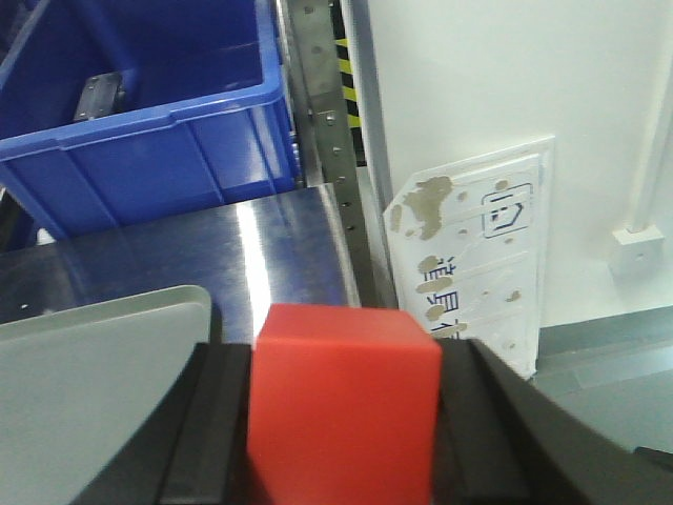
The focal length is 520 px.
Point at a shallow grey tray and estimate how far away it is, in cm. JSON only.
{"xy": [87, 370], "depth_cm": 46.4}
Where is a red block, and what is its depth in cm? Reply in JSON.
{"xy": [344, 388], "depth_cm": 9.2}
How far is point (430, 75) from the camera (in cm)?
78.0
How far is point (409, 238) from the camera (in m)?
0.954
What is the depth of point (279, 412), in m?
0.086
